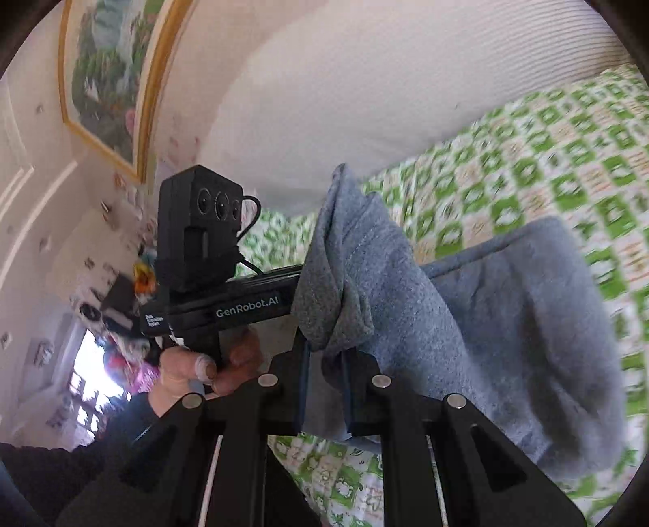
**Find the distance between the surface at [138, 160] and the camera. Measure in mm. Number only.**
1084

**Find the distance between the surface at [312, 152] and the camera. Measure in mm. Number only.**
561

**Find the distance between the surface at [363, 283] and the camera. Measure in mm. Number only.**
132

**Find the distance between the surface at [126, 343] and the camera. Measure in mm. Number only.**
1642

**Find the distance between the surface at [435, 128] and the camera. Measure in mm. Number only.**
406

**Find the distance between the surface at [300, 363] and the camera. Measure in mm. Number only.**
94

